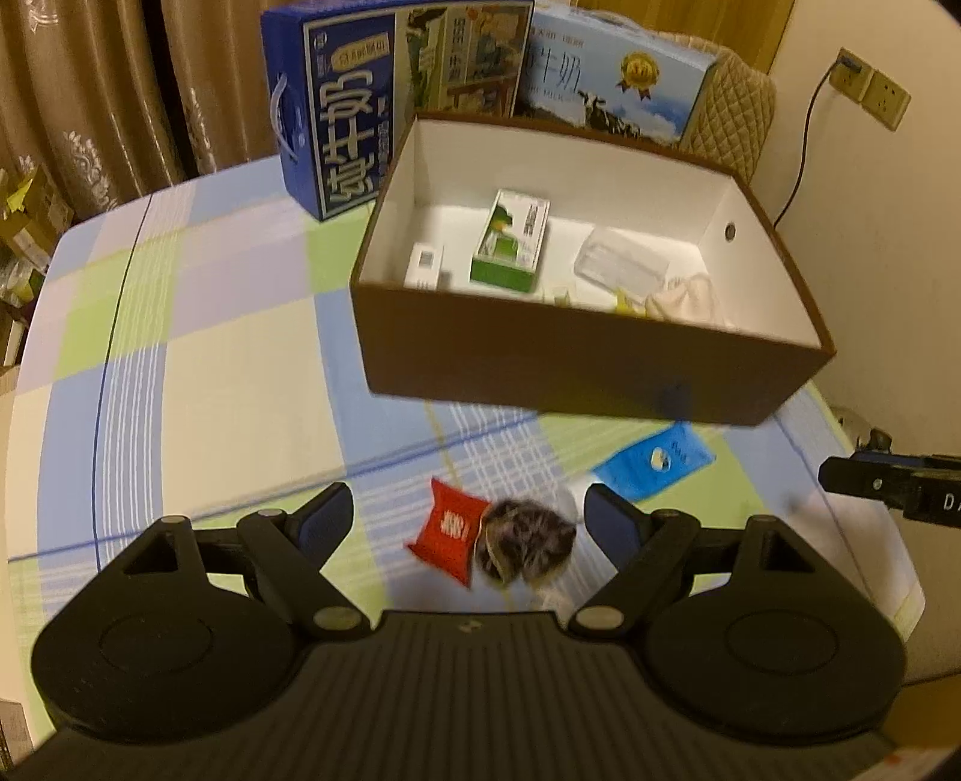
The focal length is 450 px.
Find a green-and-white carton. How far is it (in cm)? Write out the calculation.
Pixel: (511, 240)
Edge pixels: (483, 234), (540, 247)
Size in the image = √((540 − 483)² + (247 − 234)²) = 58 px
Real size ≈ 5.3 cm
Distance = focal length × real size / size in the image = 450 × 5.3 / 58 = 41.1 cm
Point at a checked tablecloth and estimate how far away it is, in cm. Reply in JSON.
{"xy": [239, 360], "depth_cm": 33.8}
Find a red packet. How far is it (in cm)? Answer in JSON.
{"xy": [449, 531], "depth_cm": 26.0}
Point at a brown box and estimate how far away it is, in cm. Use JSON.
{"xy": [589, 373], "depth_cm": 28.8}
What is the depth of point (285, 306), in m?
0.37
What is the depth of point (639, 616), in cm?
6.0
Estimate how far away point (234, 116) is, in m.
1.12
